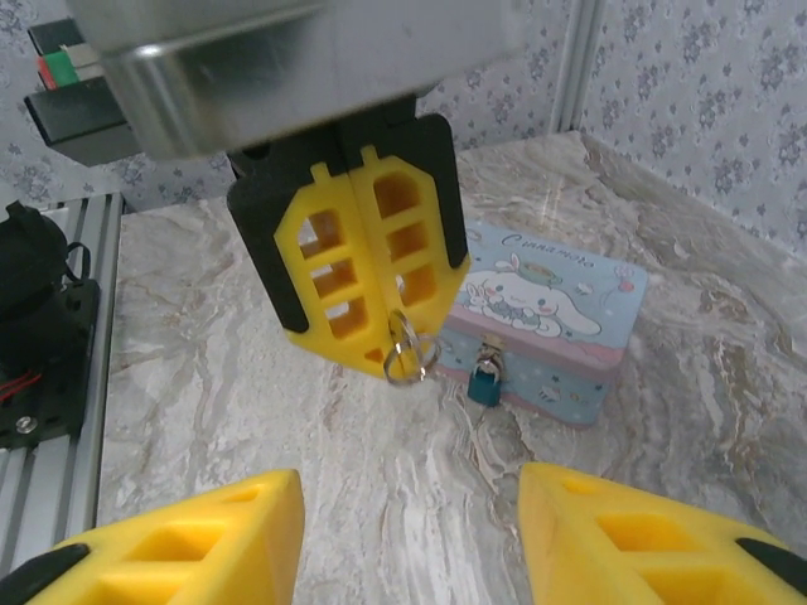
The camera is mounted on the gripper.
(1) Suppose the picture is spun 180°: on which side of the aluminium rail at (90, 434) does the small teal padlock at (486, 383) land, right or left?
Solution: left
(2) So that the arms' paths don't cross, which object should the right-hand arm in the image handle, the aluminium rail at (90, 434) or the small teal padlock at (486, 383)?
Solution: the small teal padlock
